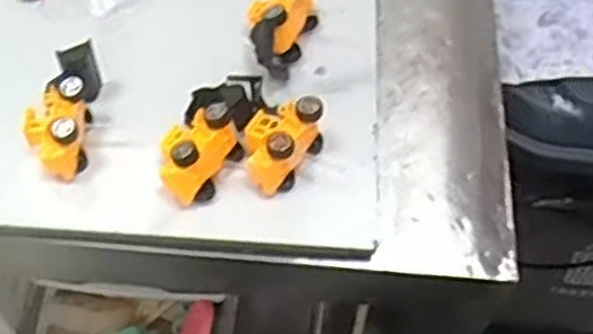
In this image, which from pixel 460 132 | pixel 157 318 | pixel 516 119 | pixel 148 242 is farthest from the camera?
pixel 157 318

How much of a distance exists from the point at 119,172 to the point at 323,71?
14.3 centimetres

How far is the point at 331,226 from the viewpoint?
0.453 m

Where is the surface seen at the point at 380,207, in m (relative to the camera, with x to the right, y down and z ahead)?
(0.047, 0.023, 0.464)

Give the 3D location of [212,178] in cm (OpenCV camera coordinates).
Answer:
(-4.8, 0.7, 45.3)

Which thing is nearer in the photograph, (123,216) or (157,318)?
(123,216)

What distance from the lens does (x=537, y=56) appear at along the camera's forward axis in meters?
0.699

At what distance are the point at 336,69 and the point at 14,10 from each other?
0.224 metres

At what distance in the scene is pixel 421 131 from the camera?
50.6cm

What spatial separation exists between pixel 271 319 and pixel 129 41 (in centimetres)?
62.4

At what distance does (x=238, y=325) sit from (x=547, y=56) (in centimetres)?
56.0

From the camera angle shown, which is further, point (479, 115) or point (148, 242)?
point (479, 115)

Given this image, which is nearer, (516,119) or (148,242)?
(148,242)

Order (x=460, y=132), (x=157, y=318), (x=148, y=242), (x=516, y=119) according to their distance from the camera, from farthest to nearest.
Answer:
(x=157, y=318), (x=516, y=119), (x=460, y=132), (x=148, y=242)

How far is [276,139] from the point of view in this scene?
1.429 feet

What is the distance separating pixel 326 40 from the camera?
0.525 metres

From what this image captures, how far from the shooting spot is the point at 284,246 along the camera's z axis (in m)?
0.445

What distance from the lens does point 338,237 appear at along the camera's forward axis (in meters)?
0.453

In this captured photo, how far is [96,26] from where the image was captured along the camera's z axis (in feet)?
1.747

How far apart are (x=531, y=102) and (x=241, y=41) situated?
0.938 feet

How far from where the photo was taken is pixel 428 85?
525 mm

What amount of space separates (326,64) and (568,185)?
11.89 inches

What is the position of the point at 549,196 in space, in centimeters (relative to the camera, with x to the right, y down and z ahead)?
(21.9, 2.7, 72.3)
